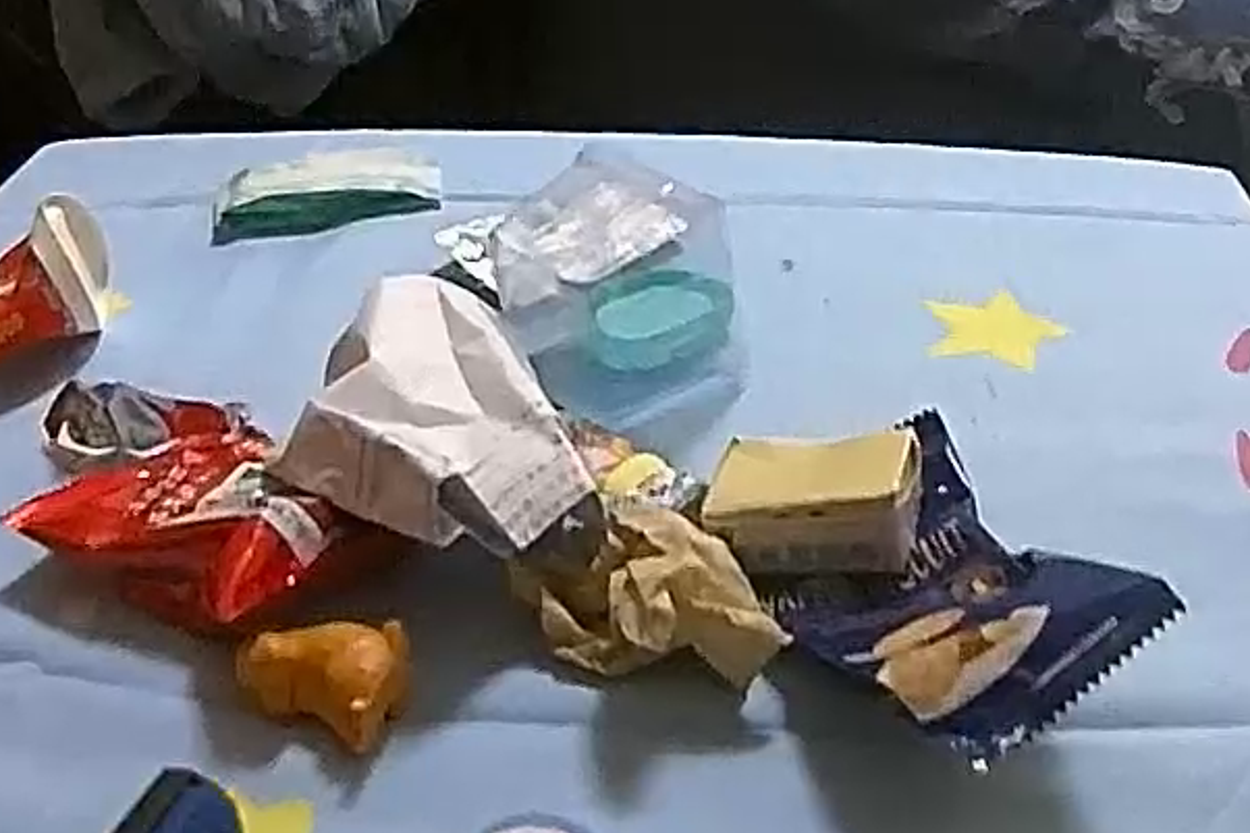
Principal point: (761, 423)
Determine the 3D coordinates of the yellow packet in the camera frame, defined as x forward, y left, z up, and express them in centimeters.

(31.3, -1.0, -2.0)

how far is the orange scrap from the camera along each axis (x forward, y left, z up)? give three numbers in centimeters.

(26.9, 9.8, -6.0)

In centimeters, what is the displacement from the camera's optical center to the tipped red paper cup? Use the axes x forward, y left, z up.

(37.5, 25.7, 3.1)

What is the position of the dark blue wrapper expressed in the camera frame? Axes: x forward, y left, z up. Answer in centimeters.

(25.3, -4.1, -4.9)

